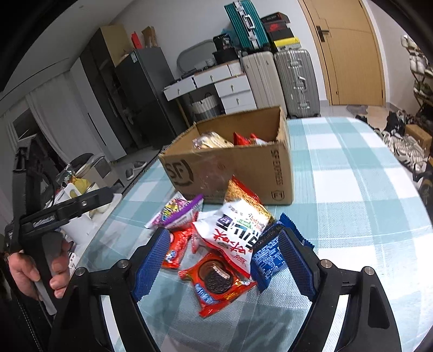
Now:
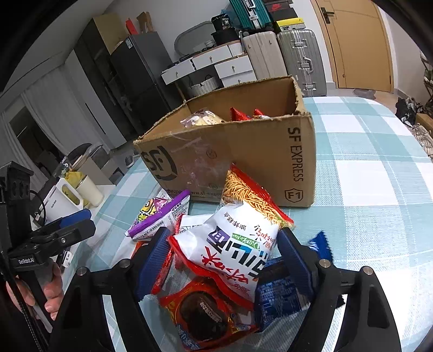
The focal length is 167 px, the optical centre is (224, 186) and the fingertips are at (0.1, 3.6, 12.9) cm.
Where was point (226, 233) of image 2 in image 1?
[230, 218]
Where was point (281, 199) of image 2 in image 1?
[268, 198]
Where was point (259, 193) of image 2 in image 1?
[251, 196]
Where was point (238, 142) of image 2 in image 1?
[240, 159]
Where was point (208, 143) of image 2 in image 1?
[219, 159]
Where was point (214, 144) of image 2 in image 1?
[223, 160]
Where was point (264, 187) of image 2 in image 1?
[254, 192]
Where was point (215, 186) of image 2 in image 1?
[221, 190]
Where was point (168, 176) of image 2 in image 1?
[185, 183]
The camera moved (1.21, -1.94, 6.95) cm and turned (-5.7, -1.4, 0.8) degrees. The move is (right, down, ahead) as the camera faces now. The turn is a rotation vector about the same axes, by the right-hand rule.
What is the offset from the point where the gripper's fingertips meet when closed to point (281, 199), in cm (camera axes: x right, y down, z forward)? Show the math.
Match in image 1: (268, 198)
Lens distortion: small
With the camera's turn undone = (268, 198) rotated by (5.7, 1.4, -0.8) degrees = (272, 181)
Parallax in y = 181 - 199 = -18 px
Pixels from centre = 181 - 186 = -5 px
Depth = (focal length * move down - pixels from centre * move ahead) / parallax = (167 * (-1.94) - (-5) * 6.95) / (-18) = (-323.98 - (-34.75)) / (-18) = -289.23 / (-18) = 16.1 cm
Right of the camera ~ 5.7 cm
Down from the camera ~ 1.3 cm
From the fingertips = (right, down, depth) - fingertips = (5.7, 1.3, 16.1) - (0.1, 3.6, 12.9) = (5.6, -2.3, 3.2) cm
Between the fingers? no
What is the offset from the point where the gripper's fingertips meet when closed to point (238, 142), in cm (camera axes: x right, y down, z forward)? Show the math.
Match in image 1: (240, 159)
Lens distortion: small
With the camera's turn undone = (240, 159) rotated by (5.7, 1.4, -0.8) degrees = (244, 141)
Parallax in x = 244 - 238 = 6 px, too small to triangulate
Depth ~ 12.6 cm
Right of the camera ~ 1.1 cm
Down from the camera ~ -3.5 cm
From the fingertips = (right, down, depth) - fingertips = (1.1, -3.5, 12.6) - (0.1, 3.6, 12.9) = (1.0, -7.1, -0.3) cm
Between the fingers? no
